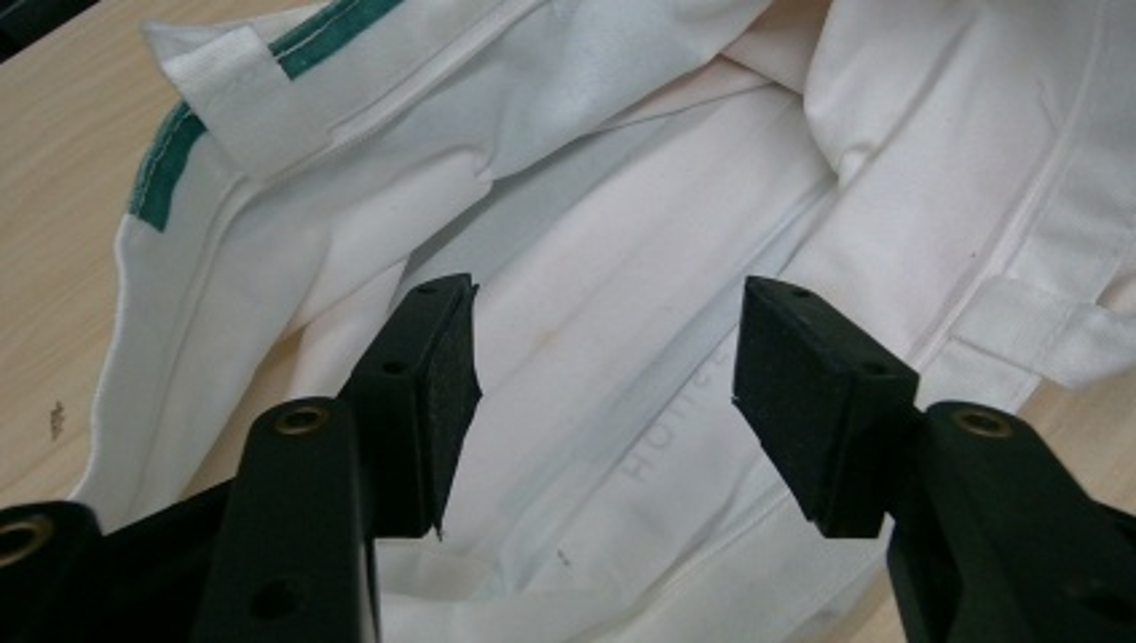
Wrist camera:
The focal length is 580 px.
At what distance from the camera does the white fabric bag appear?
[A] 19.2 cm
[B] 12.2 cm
A
